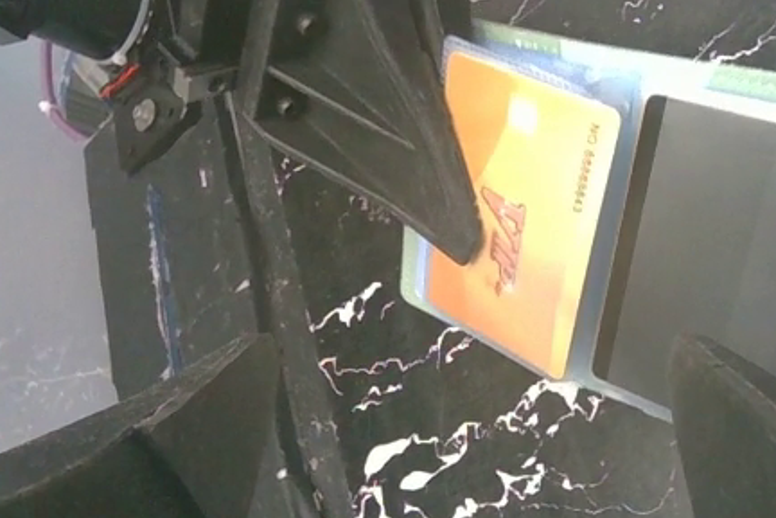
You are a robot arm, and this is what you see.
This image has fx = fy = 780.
The separation between the fingertips and the dark grey rectangular credit card at [740, 182] measures 9 cm.
